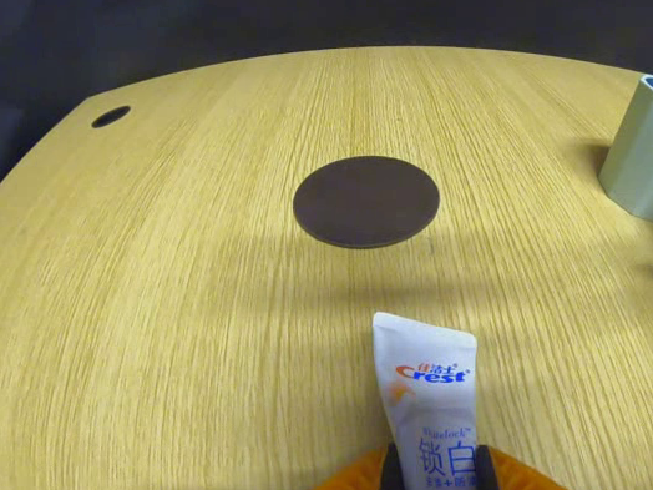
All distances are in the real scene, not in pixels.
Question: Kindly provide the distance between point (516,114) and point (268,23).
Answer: Around 41.4 centimetres.

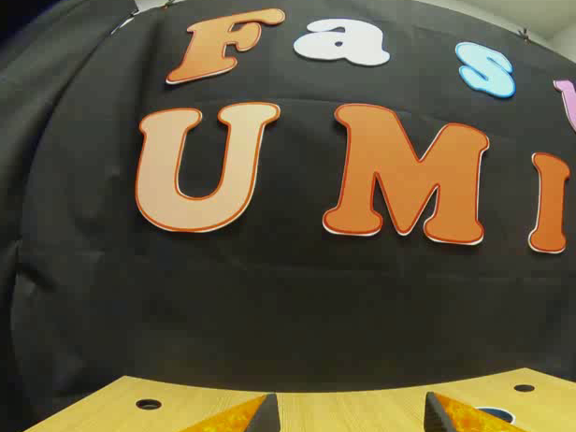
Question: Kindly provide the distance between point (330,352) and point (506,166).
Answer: Around 69.6 centimetres.

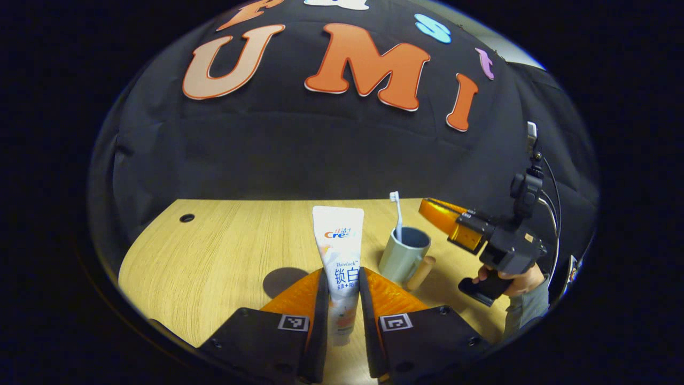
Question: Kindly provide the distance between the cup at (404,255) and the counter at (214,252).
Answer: Around 43.5 centimetres.

